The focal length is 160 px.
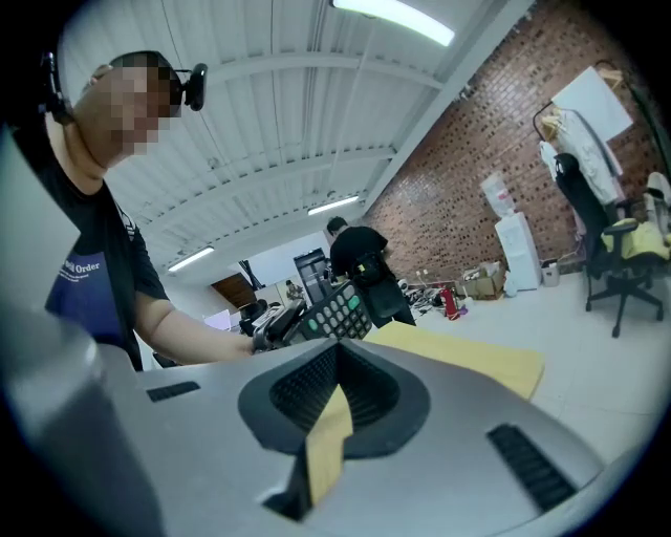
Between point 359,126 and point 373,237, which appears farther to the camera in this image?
point 359,126

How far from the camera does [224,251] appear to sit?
369.7 centimetres

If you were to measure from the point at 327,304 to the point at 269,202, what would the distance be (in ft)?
10.896

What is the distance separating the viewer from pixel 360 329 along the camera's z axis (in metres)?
0.273

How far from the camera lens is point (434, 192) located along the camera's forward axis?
225.4 centimetres

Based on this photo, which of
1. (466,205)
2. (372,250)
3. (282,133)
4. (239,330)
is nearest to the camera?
(372,250)

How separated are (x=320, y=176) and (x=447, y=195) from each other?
2268 mm

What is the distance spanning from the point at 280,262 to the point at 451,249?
6.341 metres

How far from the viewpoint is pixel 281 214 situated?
11.847ft

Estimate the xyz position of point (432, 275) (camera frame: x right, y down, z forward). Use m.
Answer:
(1.981, 0.236, 3.019)

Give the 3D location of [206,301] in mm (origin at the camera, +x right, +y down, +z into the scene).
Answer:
(-4319, 1231, 4244)

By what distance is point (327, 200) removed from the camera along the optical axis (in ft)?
12.833

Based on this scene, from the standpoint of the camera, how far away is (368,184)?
3822 millimetres

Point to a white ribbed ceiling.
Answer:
[294, 114]

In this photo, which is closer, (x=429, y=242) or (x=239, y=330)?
(x=239, y=330)

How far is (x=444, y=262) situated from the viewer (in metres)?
2.635

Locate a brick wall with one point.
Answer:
(493, 126)

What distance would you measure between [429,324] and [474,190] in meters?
1.922

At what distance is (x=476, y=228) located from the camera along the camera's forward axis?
1819 millimetres
